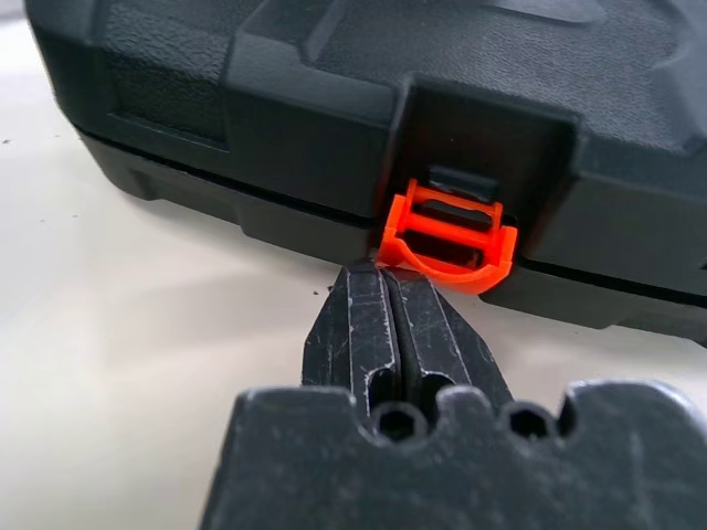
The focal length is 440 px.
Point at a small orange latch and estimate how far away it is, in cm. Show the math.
Location: (475, 276)
Edges: (386, 222), (511, 255)
Size in pixels = √((511 - 386)² + (255 - 222)²) = 129 px
Real size ≈ 2.9 cm
Distance from the camera = focal length · real size / size in pixels = 440 · 2.9 / 129 = 9.9 cm
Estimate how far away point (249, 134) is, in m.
0.099
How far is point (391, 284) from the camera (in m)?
0.085
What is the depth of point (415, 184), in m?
0.102
